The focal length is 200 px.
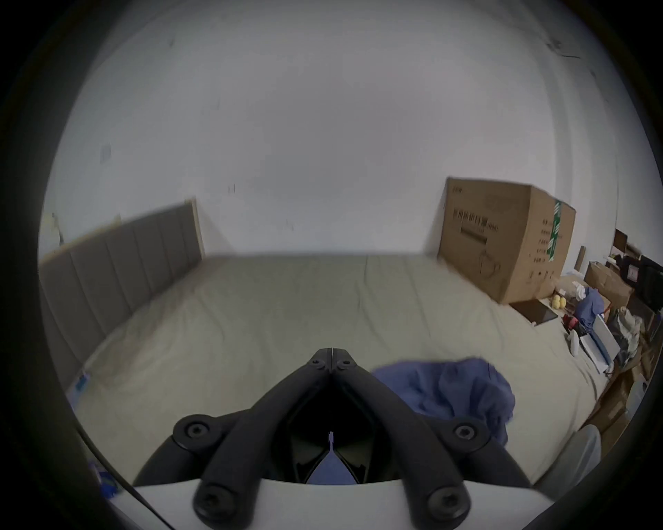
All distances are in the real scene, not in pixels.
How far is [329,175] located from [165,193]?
1.061 metres

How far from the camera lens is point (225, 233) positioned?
1049mm

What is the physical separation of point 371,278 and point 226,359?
612 mm

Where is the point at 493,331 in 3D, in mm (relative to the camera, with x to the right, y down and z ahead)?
(516, 212, 464)

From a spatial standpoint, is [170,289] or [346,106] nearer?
[170,289]

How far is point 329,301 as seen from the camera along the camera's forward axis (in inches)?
25.51

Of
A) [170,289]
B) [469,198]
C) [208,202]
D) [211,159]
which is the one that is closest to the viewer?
[170,289]

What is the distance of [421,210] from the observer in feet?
3.409

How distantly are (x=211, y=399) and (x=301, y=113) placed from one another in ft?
3.899

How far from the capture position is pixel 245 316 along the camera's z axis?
1.817 ft

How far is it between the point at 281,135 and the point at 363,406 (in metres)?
1.109

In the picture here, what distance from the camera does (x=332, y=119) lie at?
0.829m

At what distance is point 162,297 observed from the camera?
0.615 meters

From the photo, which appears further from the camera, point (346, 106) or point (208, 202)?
point (208, 202)

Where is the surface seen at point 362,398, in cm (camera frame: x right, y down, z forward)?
(1.2, 5.2, 6.5)

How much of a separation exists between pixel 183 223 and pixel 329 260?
0.838 metres

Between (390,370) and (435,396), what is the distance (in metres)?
0.119

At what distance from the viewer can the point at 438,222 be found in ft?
3.512

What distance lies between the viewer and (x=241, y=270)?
876 mm

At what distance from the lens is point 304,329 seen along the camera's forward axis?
51.6 cm

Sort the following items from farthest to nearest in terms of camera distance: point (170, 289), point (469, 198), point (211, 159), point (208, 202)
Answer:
point (208, 202)
point (211, 159)
point (469, 198)
point (170, 289)

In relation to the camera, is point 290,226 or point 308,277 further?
point 290,226

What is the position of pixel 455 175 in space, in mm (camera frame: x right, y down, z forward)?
(750, -545, 951)
